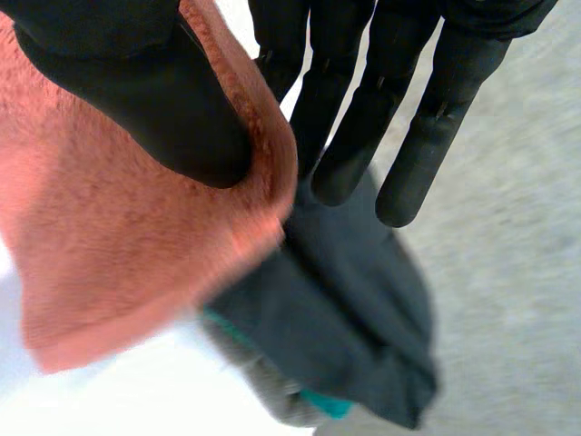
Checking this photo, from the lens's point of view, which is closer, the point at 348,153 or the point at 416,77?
the point at 348,153

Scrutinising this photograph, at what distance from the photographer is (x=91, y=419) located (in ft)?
0.792

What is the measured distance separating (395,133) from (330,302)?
1.541 feet

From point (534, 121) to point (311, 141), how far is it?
1.817ft

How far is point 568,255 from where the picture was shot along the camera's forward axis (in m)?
0.577

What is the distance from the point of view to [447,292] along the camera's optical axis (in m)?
0.702

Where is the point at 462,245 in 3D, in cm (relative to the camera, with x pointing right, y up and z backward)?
(32.2, -5.6, -65.5)

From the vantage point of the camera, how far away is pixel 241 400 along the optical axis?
33.3cm

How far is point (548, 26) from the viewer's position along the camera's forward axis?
0.491m

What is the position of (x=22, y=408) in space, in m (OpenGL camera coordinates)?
(-0.163, -0.118, -0.217)

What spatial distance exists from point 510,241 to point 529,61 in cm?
28.8

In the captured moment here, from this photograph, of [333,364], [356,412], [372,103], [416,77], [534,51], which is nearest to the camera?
[372,103]

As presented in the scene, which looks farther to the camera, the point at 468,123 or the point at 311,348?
the point at 468,123

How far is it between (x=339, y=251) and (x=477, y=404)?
2.409 feet

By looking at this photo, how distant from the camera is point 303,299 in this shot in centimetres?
25.1

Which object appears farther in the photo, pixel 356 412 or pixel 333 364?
pixel 356 412

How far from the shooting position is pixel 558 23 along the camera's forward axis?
0.485m

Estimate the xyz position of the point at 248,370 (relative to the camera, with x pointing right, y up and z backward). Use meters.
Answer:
(-0.037, -0.148, -0.340)

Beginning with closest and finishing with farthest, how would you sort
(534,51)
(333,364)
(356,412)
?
1. (333,364)
2. (534,51)
3. (356,412)

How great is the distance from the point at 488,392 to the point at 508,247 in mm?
336

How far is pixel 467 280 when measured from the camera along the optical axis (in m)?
0.673

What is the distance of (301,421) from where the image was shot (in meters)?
0.338

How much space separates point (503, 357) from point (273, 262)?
2.167ft
